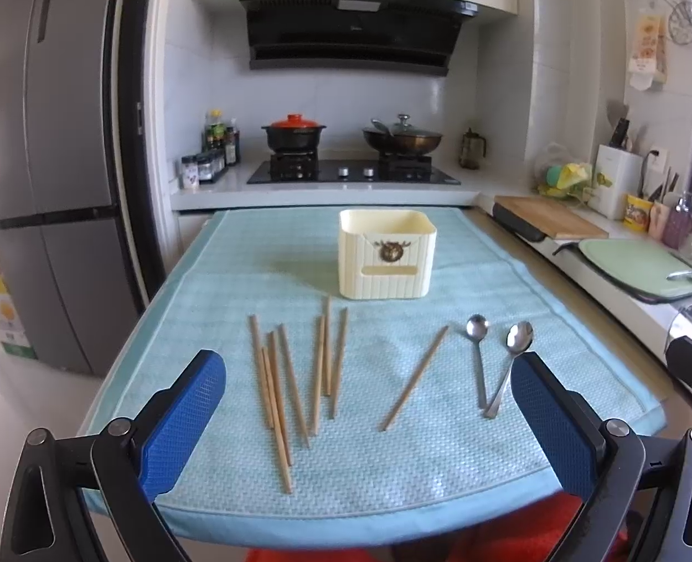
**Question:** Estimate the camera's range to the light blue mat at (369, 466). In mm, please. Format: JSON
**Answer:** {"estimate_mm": 317}

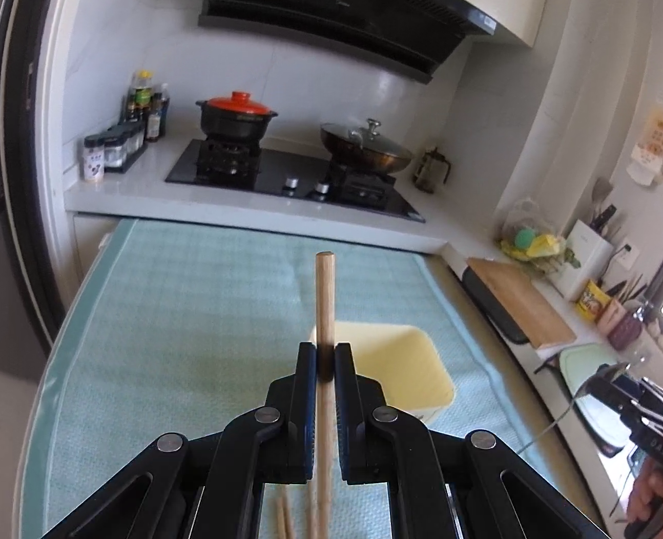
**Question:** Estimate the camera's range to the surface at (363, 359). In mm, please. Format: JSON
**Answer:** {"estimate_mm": 415}

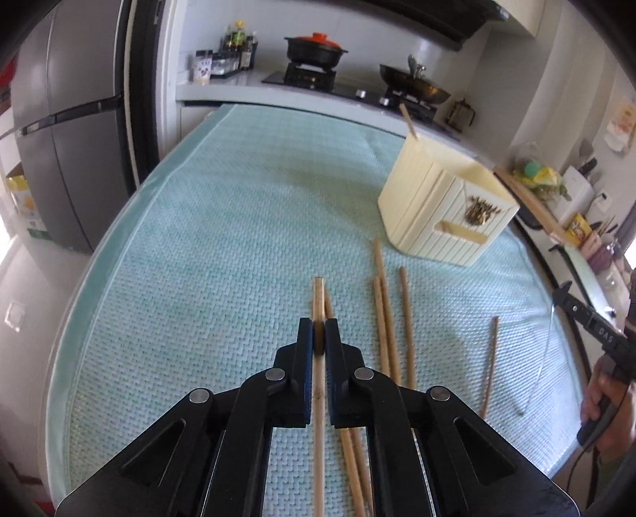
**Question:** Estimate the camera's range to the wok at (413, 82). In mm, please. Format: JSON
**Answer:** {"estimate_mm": 666}

